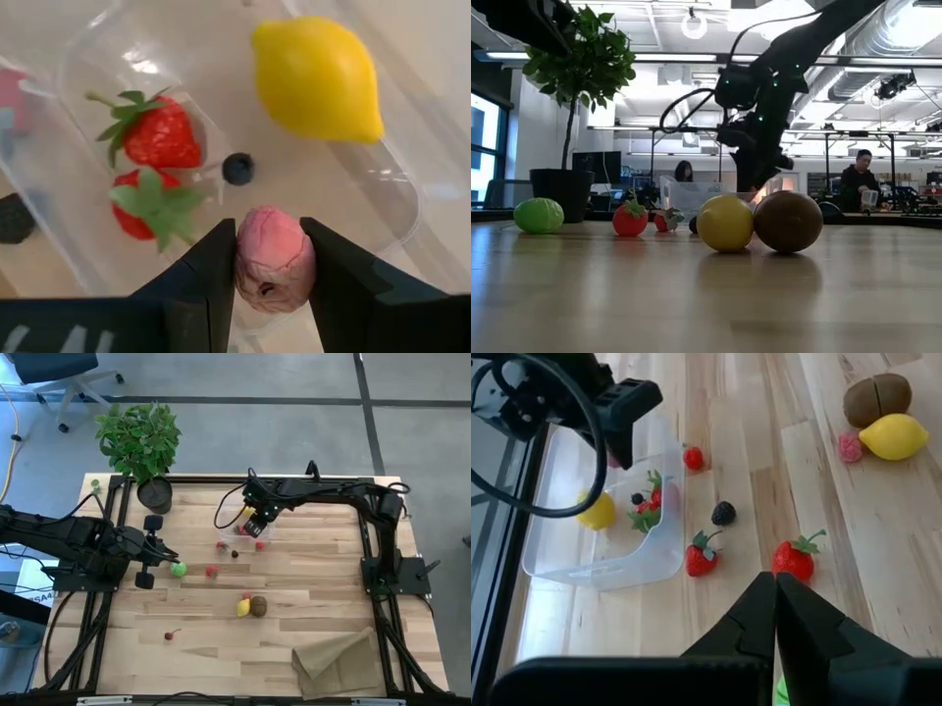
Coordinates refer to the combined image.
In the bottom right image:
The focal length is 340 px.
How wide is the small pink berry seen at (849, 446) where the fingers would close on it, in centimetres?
2.6 centimetres
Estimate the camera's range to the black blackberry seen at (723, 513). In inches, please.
13.8 inches
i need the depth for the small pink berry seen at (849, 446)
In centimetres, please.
34.0 centimetres
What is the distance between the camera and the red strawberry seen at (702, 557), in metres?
0.335 metres
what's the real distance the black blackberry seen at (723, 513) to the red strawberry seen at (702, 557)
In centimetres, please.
5.1 centimetres
